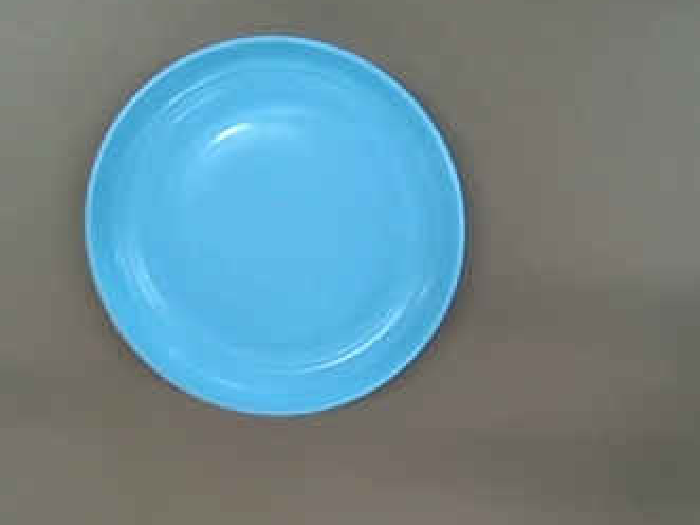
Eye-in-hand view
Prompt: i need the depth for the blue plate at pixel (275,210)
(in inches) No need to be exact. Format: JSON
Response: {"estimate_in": 18}

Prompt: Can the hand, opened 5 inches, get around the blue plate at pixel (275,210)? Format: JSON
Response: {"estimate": false}

